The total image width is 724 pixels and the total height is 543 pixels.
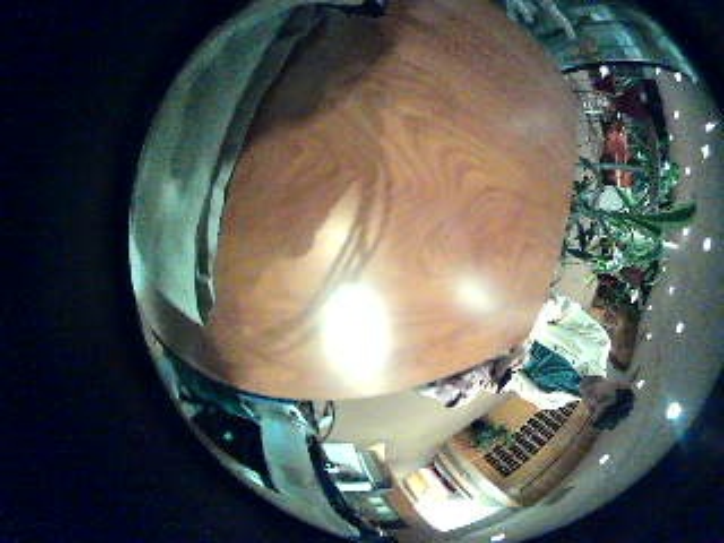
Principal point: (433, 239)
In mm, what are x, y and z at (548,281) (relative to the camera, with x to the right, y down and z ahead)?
(229, 85, 294)

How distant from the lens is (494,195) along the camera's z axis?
171 mm

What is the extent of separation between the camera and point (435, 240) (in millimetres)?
148

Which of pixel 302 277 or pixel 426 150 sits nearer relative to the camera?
pixel 302 277

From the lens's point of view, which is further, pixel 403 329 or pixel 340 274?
pixel 403 329

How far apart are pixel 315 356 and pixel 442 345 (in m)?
0.139

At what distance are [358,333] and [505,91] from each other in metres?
0.300

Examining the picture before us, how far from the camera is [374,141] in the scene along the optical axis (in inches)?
4.19

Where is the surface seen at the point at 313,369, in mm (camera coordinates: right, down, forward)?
(-117, 127, 114)

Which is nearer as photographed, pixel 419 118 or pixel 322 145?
pixel 322 145

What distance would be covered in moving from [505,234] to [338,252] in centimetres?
17.5

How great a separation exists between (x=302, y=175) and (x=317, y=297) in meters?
0.089

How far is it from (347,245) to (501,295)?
0.200 meters

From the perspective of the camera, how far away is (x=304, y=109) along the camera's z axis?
0.077 meters

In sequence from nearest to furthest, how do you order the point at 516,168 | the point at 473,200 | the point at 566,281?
the point at 473,200
the point at 516,168
the point at 566,281

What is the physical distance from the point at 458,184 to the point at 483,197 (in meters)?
0.034

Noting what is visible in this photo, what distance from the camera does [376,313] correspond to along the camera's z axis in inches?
5.34

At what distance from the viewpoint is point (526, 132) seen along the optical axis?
0.178 meters

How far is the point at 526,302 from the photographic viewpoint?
262mm

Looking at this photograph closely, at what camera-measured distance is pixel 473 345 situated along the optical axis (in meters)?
0.217

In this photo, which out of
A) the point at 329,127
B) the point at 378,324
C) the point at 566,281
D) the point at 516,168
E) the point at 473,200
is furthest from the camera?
the point at 566,281

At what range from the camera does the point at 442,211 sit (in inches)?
5.72

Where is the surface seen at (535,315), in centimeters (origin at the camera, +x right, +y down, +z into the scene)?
(21.0, 15.9, 30.2)
